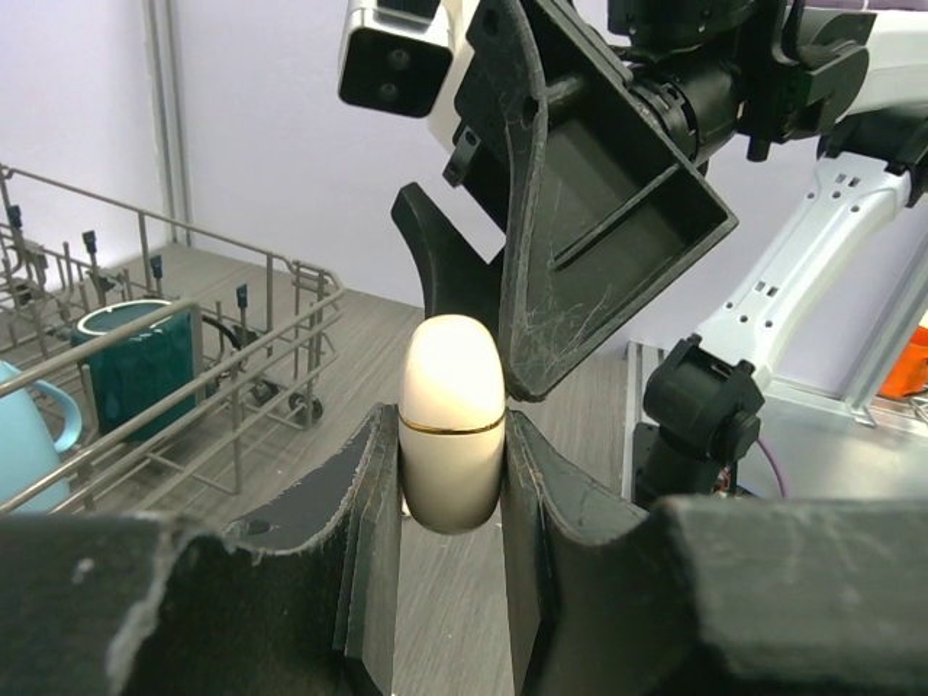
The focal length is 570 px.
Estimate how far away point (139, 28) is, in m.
0.756
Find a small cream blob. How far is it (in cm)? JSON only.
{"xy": [453, 398], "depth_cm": 11.8}
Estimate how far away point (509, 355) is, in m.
0.141
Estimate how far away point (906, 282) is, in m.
0.666
